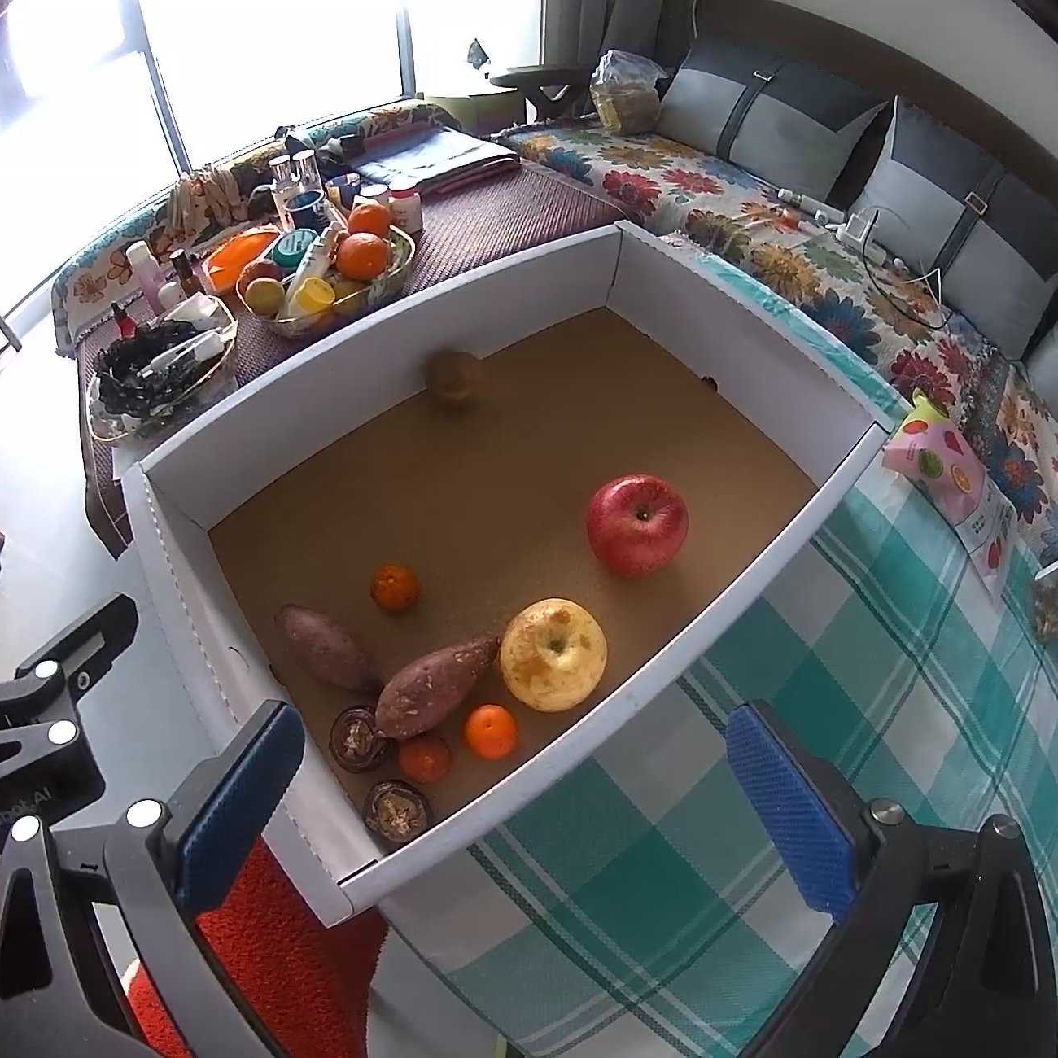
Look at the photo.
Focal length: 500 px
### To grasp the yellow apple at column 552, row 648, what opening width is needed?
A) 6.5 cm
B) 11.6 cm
A) 6.5 cm

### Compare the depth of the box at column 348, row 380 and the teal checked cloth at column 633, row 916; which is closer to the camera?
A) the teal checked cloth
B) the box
A) the teal checked cloth

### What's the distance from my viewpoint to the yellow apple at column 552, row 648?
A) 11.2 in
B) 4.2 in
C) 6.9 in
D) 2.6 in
A) 11.2 in

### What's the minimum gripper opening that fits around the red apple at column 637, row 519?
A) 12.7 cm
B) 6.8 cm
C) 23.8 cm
B) 6.8 cm

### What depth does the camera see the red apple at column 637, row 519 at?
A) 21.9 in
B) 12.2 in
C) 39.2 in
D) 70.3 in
B) 12.2 in

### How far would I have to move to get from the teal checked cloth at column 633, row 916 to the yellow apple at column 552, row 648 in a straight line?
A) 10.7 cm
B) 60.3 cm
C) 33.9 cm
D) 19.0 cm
D) 19.0 cm

